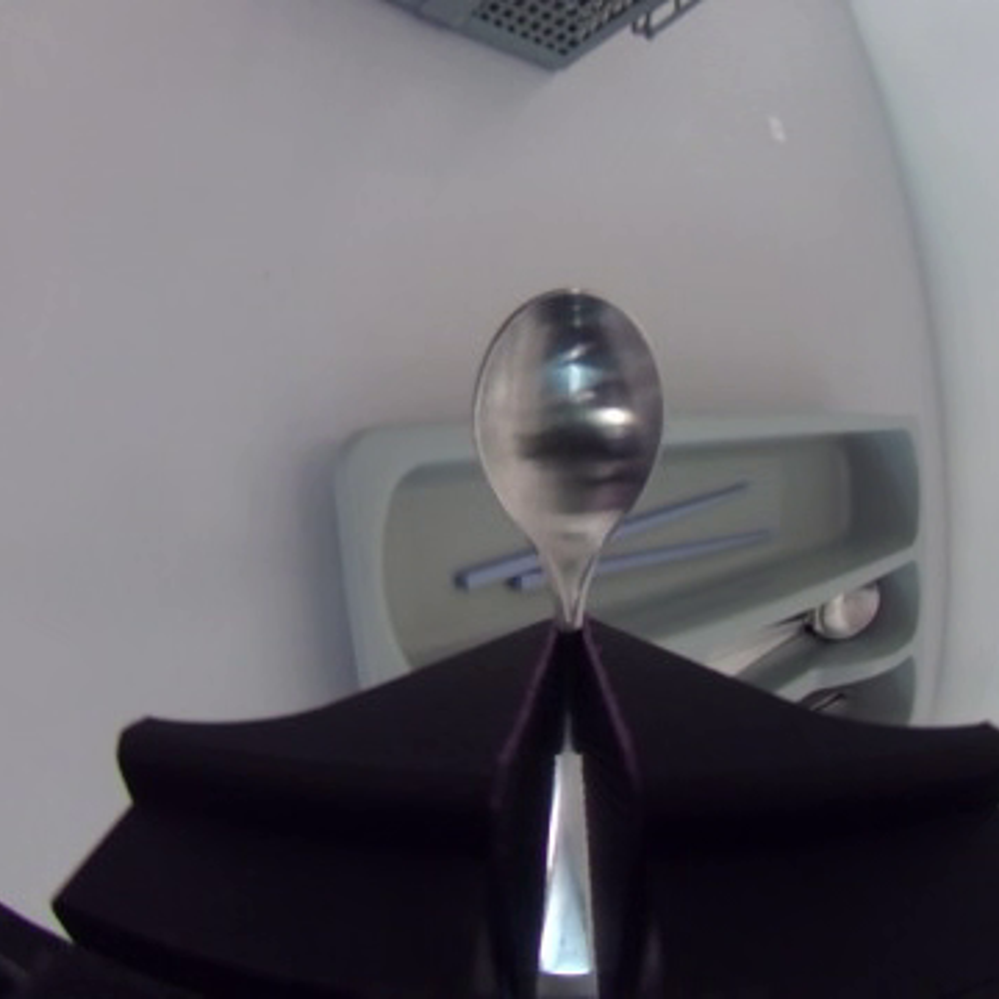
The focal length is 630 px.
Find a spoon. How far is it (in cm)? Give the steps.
Pixel: (567, 398)
Edges: (481, 459), (653, 459)
Apparent size = 653 - 481 = 172 px
True size ≈ 2.8 cm
Distance from the camera = focal length × true size / apparent size = 630 × 2.8 / 172 = 10.3 cm
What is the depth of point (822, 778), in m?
0.04
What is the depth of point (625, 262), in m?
0.29
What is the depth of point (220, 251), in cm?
17.5
